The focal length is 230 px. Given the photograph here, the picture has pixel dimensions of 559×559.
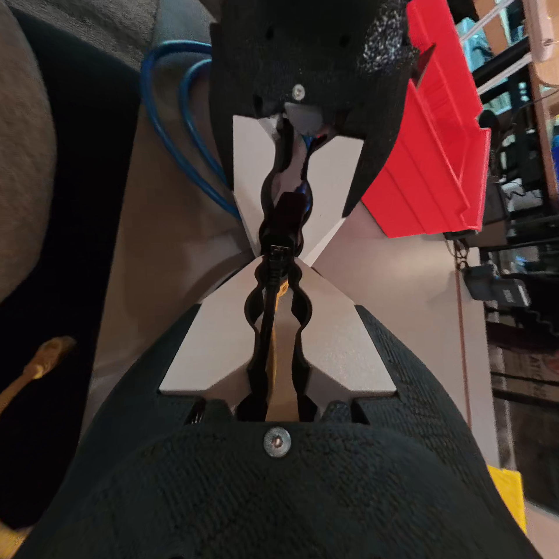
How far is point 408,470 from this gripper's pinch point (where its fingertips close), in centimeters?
12.1

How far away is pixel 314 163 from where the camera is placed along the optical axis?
0.408 feet

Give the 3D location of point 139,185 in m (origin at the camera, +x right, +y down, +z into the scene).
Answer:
(-0.093, -0.062, 0.155)

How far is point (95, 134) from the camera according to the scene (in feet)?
0.600

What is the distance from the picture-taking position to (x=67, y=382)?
0.439 ft

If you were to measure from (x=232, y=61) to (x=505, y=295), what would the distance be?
2.019 feet

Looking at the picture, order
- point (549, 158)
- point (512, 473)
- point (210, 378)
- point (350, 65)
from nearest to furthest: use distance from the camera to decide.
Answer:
point (210, 378) → point (350, 65) → point (512, 473) → point (549, 158)

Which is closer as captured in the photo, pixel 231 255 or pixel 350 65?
pixel 350 65

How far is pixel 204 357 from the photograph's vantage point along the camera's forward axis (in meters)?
0.073

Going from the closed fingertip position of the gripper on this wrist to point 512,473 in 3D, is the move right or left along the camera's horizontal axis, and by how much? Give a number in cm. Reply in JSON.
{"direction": "right", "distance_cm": 23.6}

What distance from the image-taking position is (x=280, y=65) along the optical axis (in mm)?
101

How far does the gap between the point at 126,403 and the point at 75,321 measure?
0.112 m

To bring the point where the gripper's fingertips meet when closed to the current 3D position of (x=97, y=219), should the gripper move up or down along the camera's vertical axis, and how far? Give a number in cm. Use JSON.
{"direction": "up", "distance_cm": 2.8}

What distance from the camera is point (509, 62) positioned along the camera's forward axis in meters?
0.630

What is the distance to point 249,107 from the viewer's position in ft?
0.384

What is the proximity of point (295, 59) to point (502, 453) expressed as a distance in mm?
4043

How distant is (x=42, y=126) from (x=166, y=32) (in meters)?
0.113

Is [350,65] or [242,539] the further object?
[350,65]

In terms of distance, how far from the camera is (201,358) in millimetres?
73

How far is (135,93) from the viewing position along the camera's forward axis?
0.210 m

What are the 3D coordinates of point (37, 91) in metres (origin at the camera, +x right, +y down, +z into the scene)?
(-0.164, -0.127, 0.159)

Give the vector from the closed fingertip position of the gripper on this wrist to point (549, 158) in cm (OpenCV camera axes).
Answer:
(147.2, -64.6, 112.5)

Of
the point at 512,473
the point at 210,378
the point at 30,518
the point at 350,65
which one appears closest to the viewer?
the point at 210,378

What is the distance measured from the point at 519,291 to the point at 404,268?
286 millimetres

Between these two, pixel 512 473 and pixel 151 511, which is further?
pixel 512 473

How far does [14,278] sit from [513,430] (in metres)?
4.421

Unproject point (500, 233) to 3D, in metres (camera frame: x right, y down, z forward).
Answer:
(0.510, -0.107, 0.541)
